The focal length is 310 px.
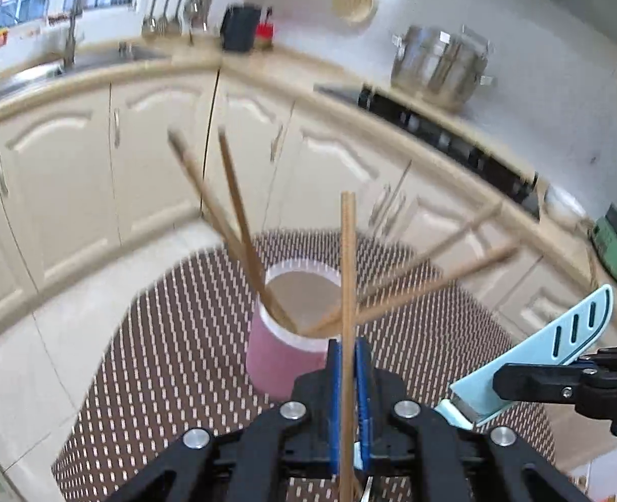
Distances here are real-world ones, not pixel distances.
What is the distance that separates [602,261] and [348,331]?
0.962 meters

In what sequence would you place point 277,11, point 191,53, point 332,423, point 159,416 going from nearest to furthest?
point 332,423
point 159,416
point 191,53
point 277,11

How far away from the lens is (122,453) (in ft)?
0.615

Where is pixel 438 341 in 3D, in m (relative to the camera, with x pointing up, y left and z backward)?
(-0.119, -0.171, -0.373)

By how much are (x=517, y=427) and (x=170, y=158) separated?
4.263ft

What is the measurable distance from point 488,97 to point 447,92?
352mm

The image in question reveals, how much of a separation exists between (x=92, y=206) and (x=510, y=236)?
1296mm

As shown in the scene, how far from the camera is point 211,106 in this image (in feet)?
3.604

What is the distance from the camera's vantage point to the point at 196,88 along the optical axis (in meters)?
0.985

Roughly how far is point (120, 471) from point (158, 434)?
2.11 inches

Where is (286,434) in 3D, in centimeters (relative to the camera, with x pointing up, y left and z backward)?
(-4.5, 0.7, -6.8)

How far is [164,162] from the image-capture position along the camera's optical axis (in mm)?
1093

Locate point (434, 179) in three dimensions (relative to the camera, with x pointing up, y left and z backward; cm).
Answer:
(17.7, -30.2, -69.7)

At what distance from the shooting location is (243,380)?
0.277 m

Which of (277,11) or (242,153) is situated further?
(277,11)

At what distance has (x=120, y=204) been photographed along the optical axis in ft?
3.367

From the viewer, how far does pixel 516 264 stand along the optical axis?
63.2 cm

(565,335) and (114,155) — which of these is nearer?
(565,335)

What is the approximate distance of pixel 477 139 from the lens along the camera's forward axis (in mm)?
711

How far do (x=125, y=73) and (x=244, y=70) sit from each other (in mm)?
408

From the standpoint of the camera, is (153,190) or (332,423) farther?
(153,190)

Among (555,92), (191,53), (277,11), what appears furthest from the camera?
(277,11)

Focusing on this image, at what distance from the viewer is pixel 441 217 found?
72.5 centimetres
